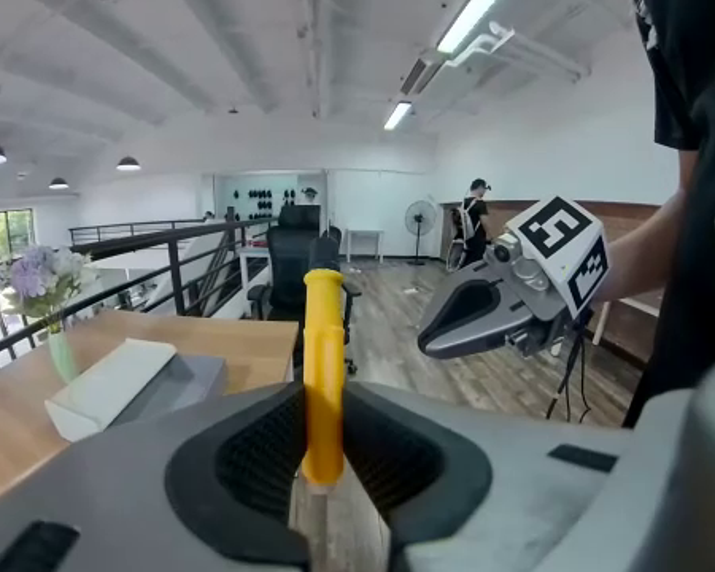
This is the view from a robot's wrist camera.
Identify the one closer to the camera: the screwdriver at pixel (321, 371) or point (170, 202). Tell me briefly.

the screwdriver at pixel (321, 371)

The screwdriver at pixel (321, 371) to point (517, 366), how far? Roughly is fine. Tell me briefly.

That's roughly 2.3 m.

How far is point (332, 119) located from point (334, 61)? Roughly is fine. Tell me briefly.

Approximately 1.9 m.

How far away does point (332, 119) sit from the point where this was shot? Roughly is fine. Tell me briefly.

Looks like 4.6 m.

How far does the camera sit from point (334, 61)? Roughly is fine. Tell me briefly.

Estimated at 2.7 m.

